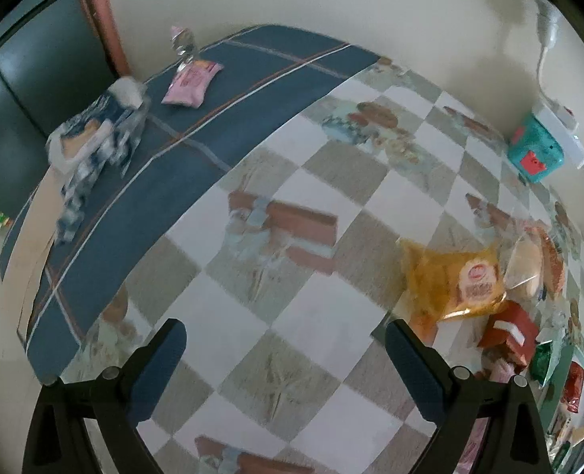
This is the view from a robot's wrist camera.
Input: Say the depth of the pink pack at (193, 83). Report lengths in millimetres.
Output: 237 millimetres
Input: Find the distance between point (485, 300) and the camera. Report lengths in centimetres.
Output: 13.1 centimetres
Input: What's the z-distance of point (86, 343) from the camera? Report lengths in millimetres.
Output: 144 millimetres
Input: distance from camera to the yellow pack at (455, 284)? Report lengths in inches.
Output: 5.4 inches
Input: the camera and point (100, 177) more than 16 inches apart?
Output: No
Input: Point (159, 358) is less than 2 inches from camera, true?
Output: No
